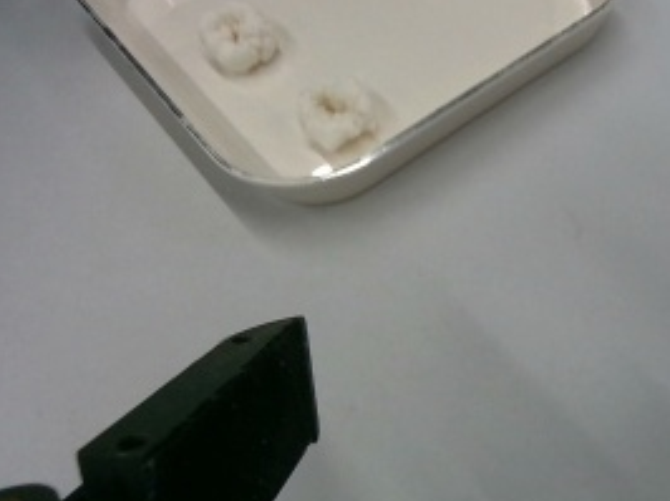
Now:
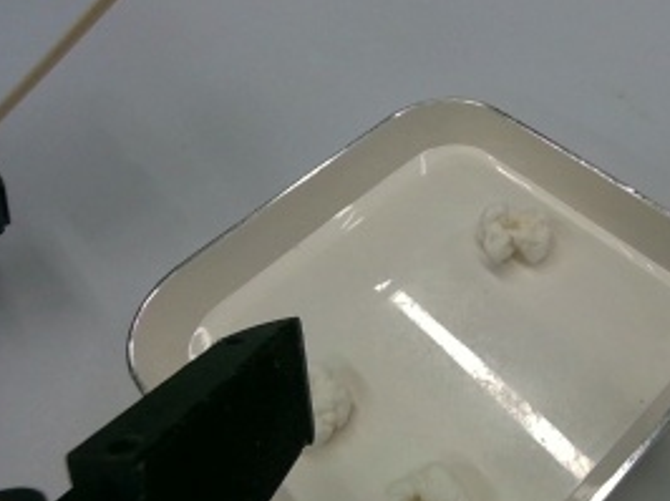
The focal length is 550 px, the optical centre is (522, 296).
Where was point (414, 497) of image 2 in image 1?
[322, 96]
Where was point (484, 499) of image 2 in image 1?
[383, 113]
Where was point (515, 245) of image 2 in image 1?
out of view
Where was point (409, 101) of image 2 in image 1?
out of view
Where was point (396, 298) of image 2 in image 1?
out of view
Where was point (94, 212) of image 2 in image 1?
out of view
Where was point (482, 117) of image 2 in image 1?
out of view
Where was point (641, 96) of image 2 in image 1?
out of view
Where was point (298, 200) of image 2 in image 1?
out of view
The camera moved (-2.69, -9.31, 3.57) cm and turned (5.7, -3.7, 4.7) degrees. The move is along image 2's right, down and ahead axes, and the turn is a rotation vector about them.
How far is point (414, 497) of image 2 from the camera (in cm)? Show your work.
Same point in image 1: (322, 96)
Lens distortion: small
Corrected for the turn = (322, 96) rotated by (-5.7, 3.7, -4.7) degrees = (354, 174)
Disparity in y = 174 - 497 = -323 px
Pixels from centre = 174 - 296 = -122 px
Depth = (focal length × move down - pixels from centre × move ahead) / disparity = (550 × (-9.31) - (-122) × 3.57) / (-323) = (-5120.5 - (-435.54)) / (-323) = -4684.96 / (-323) = 14.5 cm
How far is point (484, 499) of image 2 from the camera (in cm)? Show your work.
Same point in image 1: (383, 113)
Lens distortion: small
Corrected for the turn = (383, 113) rotated by (-5.7, 3.7, -4.7) degrees = (412, 184)
Disparity in y = 184 - 499 = -315 px
Pixels from centre = 184 - 296 = -112 px
Depth = (focal length × move down - pixels from centre × move ahead) / disparity = (550 × (-9.31) - (-112) × 3.57) / (-315) = (-5120.5 - (-399.84)) / (-315) = -4720.66 / (-315) = 15.0 cm
